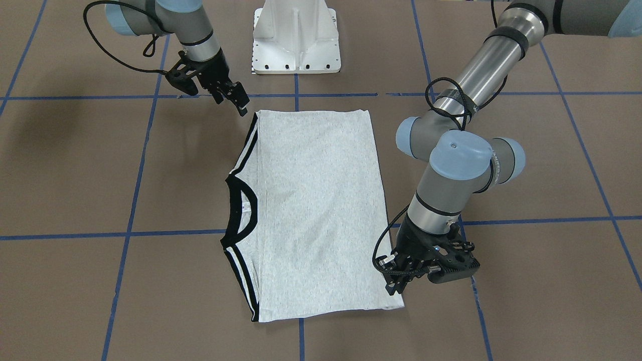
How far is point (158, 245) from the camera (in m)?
0.806
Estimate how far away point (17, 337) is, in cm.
71.4
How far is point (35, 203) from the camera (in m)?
0.835
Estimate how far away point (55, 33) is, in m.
1.061
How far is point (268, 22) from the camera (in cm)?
100.9
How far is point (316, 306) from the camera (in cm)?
74.2
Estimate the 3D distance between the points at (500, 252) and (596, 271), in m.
0.225
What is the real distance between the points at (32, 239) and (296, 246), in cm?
60.4
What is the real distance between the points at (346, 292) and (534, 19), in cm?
66.3
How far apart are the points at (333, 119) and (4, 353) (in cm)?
88.3
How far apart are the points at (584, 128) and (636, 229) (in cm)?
30.6
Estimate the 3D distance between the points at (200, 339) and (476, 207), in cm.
71.7
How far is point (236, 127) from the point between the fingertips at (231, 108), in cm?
5.9
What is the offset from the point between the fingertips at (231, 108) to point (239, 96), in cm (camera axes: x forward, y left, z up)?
-9.4, -4.4, 0.8
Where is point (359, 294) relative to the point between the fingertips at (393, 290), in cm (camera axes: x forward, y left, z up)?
8.4, 5.6, -3.5
